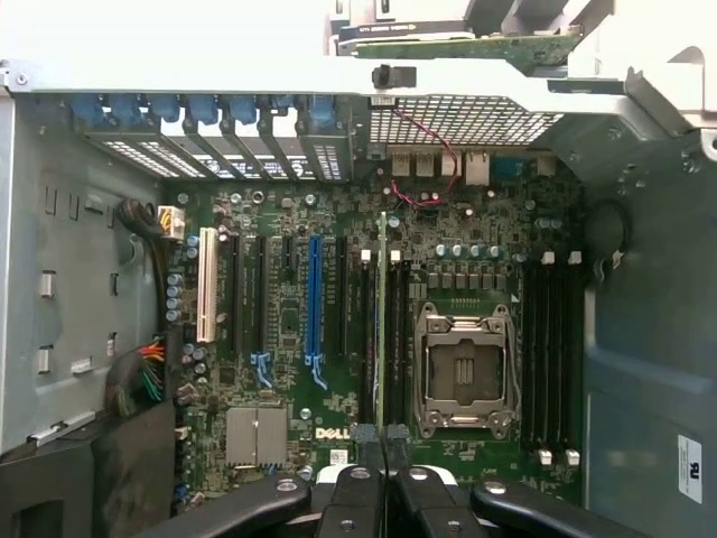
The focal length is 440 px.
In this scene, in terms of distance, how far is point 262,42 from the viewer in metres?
0.36

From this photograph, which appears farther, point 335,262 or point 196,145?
point 335,262

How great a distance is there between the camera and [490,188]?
0.34 meters

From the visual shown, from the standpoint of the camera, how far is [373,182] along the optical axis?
34.4cm

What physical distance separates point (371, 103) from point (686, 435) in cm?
23.8

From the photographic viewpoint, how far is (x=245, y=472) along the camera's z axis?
33.7 cm

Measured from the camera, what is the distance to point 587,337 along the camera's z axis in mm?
336

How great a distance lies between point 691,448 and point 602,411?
0.278ft

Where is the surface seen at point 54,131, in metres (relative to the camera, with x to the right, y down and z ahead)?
(-0.156, -0.073, 0.225)

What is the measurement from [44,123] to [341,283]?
20.5cm

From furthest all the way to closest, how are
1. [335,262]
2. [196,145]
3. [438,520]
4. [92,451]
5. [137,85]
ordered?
[335,262]
[196,145]
[92,451]
[137,85]
[438,520]

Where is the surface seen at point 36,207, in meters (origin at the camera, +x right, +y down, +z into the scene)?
(-0.158, -0.033, 0.214)

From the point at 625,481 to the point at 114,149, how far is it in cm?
38.3

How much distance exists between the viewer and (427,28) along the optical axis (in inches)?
11.24

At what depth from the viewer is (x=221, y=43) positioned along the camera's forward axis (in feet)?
1.20

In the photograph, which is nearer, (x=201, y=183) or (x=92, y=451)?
(x=92, y=451)

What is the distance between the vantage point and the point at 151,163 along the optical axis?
0.965 feet

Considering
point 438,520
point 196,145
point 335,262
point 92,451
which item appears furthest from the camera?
point 335,262

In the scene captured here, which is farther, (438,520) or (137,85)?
(137,85)

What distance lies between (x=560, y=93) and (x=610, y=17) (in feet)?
0.28

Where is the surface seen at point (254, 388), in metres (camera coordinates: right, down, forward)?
(-0.079, 0.088, 0.340)

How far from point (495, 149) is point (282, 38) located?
200 mm

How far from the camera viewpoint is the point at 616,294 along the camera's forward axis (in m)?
0.30
